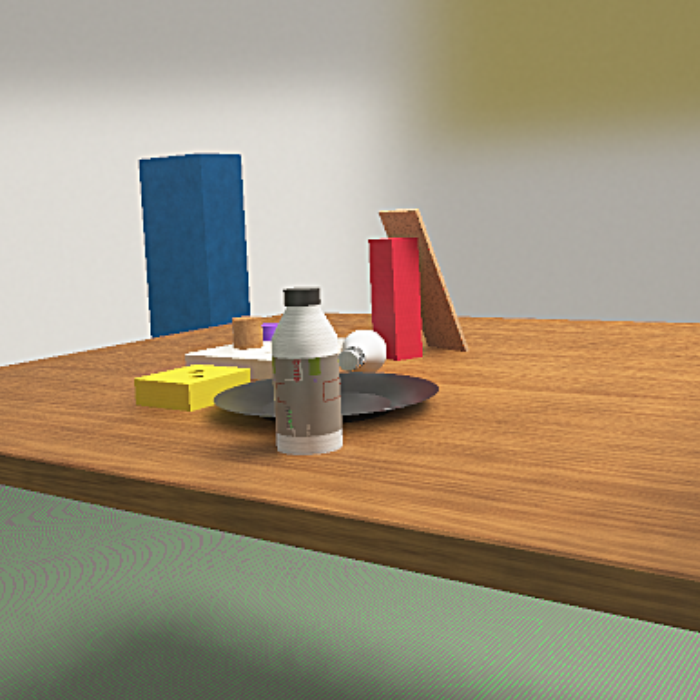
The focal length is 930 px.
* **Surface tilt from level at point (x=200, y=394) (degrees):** 90°
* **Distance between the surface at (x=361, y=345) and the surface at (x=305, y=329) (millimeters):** 327 mm
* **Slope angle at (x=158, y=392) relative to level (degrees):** 90°
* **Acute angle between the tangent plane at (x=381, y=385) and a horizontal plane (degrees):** 16°
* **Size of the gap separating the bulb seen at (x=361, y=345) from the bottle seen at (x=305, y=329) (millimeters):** 243 mm
